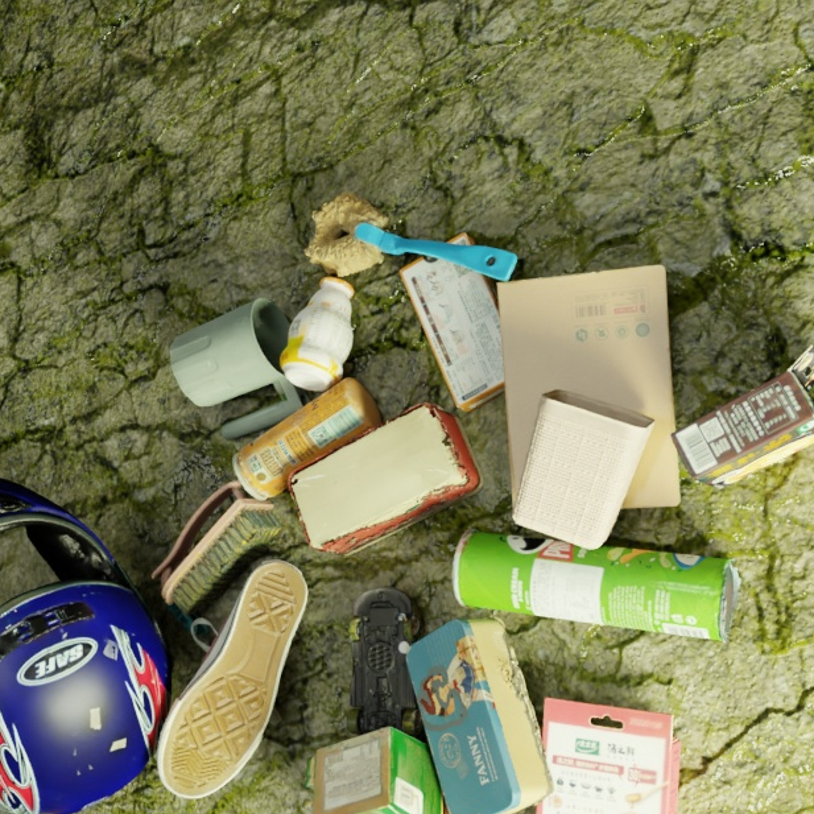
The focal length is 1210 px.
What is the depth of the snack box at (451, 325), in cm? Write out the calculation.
Edges: (419, 258), (481, 404)
Actual span across the view ≈ 14.9 cm
Span in pixels = sqrt((481 - 419)^2 + (404 - 258)^2) = 159 px
Distance from the camera = focal length * actual span / span in pixels = 1210 * 14.9 / 159 = 113.4 cm
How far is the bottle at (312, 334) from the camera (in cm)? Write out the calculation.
Edges: (338, 277), (304, 389)
Actual span across the view ≈ 11.4 cm
Span in pixels = sqrt((338 - 304)^2 + (389 - 277)^2) = 117 px
Distance from the camera = focal length * actual span / span in pixels = 1210 * 11.4 / 117 = 117.9 cm
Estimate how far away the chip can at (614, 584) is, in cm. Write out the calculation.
Edges: (452, 567), (736, 600)
Actual span across the view ≈ 24.4 cm
Span in pixels = sqrt((736 - 452)^2 + (600 - 567)^2) = 286 px
Distance from the camera = focal length * actual span / span in pixels = 1210 * 24.4 / 286 = 103.2 cm
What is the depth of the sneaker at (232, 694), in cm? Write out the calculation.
Edges: (304, 577), (173, 794)
Actual span across the view ≈ 24.6 cm
Span in pixels = sqrt((304 - 173)^2 + (794 - 577)^2) = 253 px
Distance from the camera = focal length * actual span / span in pixels = 1210 * 24.6 / 253 = 117.7 cm
